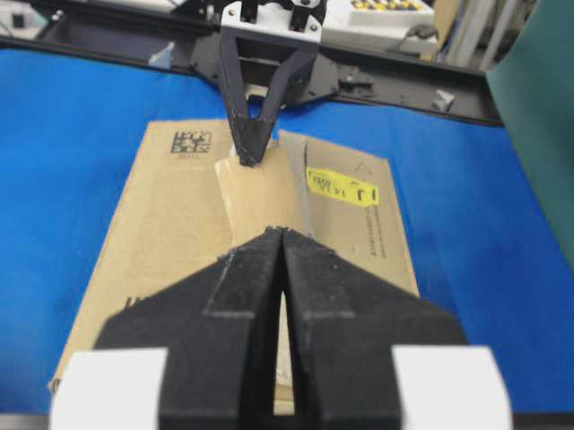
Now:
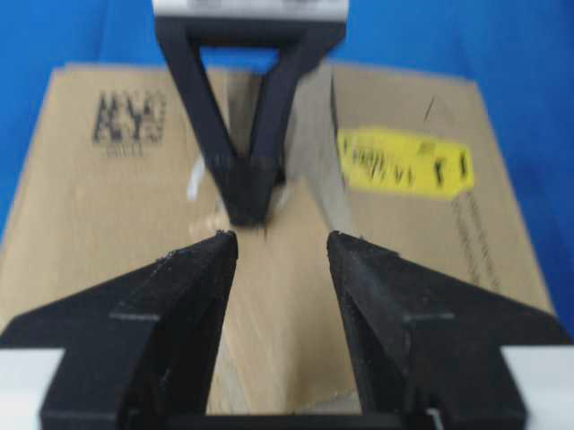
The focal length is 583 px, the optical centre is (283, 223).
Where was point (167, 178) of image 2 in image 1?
[211, 171]
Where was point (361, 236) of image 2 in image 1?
[314, 212]
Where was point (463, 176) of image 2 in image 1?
[373, 199]
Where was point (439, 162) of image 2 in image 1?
[360, 191]
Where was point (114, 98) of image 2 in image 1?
[183, 133]
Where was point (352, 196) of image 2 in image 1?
[310, 195]
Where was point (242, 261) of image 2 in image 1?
[249, 211]
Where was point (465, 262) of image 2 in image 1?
[368, 236]
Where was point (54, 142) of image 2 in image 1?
[149, 147]
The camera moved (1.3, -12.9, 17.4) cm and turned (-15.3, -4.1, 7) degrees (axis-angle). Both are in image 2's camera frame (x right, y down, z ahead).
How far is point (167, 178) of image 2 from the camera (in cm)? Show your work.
Match in image 1: (211, 171)
Lens distortion: small
Corrected for the turn = (211, 171) rotated by (15.3, 4.1, -7) degrees = (234, 15)
Disparity in y = 15 − 178 = -163 px
Pixels from centre = 15 − 223 = -208 px
Depth = (focal length × move down − pixels from centre × move ahead) ÷ disparity = (583 × (-12.9) − (-208) × 17.4) ÷ (-163) = (-7520.7 − (-3619.2)) ÷ (-163) = -3901.5 ÷ (-163) = 23.9 cm
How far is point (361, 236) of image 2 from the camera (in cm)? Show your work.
Match in image 1: (314, 212)
Lens distortion: small
Corrected for the turn = (314, 212) rotated by (15.3, 4.1, -7) degrees = (347, 45)
Disparity in y = 45 − 236 = -191 px
Pixels from centre = 45 − 223 = -178 px
Depth = (focal length × move down − pixels from centre × move ahead) ÷ disparity = (583 × (-12.9) − (-178) × 17.4) ÷ (-191) = (-7520.7 − (-3097.2)) ÷ (-191) = -4423.5 ÷ (-191) = 23.2 cm
